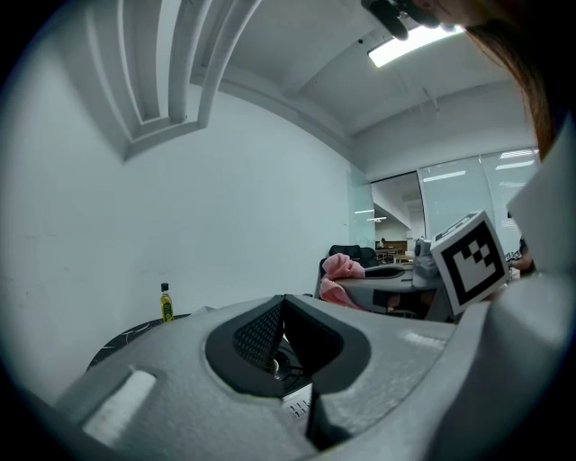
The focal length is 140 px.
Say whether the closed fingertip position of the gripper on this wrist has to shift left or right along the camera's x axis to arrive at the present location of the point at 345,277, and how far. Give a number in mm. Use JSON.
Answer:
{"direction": "right", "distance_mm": 72}

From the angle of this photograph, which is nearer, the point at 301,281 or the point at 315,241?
the point at 301,281

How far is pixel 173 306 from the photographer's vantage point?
68.7cm

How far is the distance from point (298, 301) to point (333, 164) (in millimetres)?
2093

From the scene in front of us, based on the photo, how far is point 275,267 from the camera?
3.797 feet

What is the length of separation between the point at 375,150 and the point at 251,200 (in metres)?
2.868

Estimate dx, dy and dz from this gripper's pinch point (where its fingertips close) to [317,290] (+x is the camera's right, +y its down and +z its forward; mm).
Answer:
(345, 639, 1306)

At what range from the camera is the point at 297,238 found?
131.6cm

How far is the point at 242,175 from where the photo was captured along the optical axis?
3.414 feet

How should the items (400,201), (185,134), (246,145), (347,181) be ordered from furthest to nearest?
1. (400,201)
2. (347,181)
3. (246,145)
4. (185,134)

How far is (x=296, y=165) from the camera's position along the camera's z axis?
4.552 ft

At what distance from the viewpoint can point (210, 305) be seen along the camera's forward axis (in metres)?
0.829

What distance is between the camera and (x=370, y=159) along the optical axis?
7.966 ft

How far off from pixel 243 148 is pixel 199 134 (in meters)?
0.384

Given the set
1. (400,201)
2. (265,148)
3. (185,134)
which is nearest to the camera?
(185,134)

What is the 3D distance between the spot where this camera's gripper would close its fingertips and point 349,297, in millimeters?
78

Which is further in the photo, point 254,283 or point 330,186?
point 330,186

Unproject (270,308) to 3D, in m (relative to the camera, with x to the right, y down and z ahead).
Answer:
(-0.010, 0.056, 0.086)

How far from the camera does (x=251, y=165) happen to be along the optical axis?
1.092 m

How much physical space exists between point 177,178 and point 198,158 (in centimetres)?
21.5

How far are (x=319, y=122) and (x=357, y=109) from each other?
0.961 m

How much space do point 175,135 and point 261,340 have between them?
1312mm

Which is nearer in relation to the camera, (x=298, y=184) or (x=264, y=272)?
(x=264, y=272)

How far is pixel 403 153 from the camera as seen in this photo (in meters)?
1.885

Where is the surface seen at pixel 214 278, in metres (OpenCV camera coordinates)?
(-0.504, 0.359, 0.872)

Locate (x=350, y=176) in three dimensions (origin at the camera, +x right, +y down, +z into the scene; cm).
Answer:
(108.4, -87.5, 205.9)

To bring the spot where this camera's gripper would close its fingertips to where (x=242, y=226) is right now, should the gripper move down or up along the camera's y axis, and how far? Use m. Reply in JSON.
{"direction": "up", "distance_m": 0.068}
